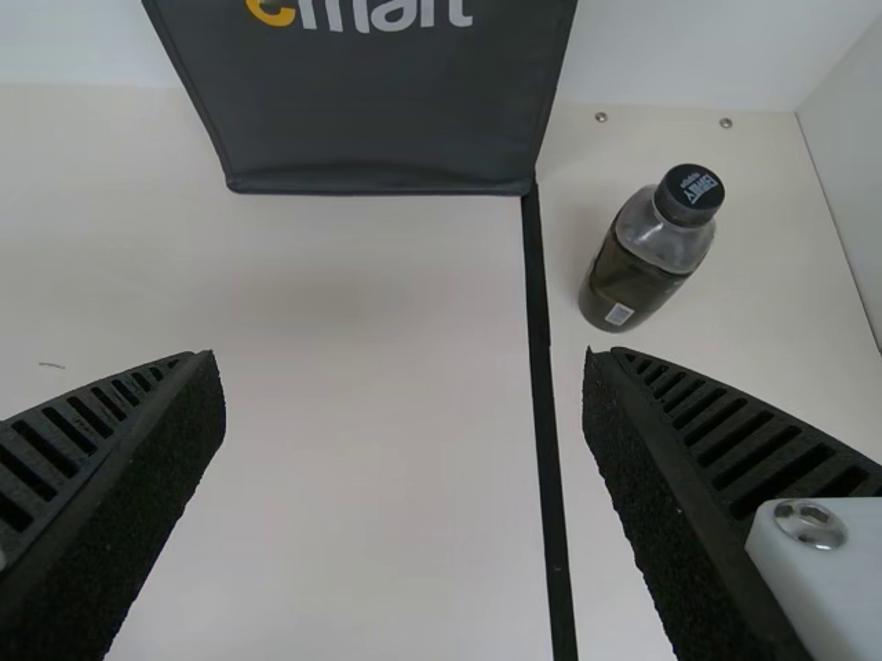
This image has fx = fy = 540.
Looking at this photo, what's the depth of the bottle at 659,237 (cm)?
The depth is 36.1cm.
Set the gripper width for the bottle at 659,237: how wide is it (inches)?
2.5in wide.
